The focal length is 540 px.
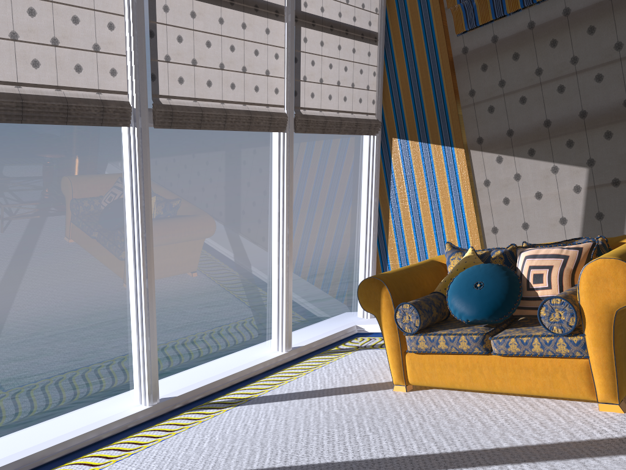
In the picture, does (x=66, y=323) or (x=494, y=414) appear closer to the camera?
(x=494, y=414)

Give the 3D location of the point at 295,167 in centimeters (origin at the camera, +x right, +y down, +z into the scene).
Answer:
(-162, -407, 3007)

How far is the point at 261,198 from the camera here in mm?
29043

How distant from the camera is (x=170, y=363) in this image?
87.0 ft

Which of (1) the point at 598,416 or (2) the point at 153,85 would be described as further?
(2) the point at 153,85

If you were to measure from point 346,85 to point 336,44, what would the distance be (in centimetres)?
42

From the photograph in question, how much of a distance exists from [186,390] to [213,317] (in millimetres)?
23831

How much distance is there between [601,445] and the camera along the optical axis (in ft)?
8.24

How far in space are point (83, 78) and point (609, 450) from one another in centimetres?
365

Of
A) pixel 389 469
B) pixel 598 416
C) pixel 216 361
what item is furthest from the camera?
pixel 216 361

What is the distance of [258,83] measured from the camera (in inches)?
184

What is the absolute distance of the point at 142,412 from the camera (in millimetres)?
4135

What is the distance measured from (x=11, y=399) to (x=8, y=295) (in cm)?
429

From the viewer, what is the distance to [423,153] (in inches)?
227

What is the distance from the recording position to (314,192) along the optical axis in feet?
100

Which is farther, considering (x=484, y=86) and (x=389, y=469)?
(x=484, y=86)

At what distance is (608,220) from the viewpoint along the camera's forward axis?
4.72 metres

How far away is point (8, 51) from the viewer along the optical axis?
10.4 feet

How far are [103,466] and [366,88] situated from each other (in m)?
4.31

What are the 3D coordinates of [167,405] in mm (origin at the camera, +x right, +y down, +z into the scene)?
(-1244, 1305, 4302)

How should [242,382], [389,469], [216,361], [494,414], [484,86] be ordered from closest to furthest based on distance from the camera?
[389,469]
[494,414]
[242,382]
[484,86]
[216,361]

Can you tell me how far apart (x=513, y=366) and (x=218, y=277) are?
2552 centimetres

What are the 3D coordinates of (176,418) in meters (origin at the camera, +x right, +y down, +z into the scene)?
(-1.10, 1.33, 4.06)
